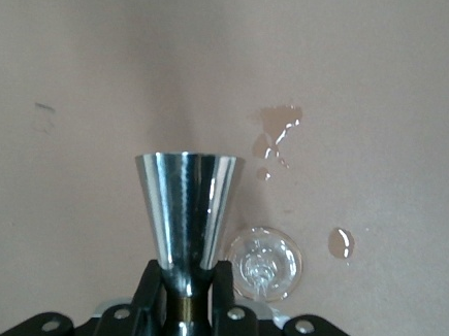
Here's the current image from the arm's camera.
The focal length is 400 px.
Should a rope on the wet drop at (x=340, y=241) be pulled leftwards to centre it in the frame?
=> yes
If the centre marker had to be moved to sit on the wet drop, should the marker go right or left?
=> right
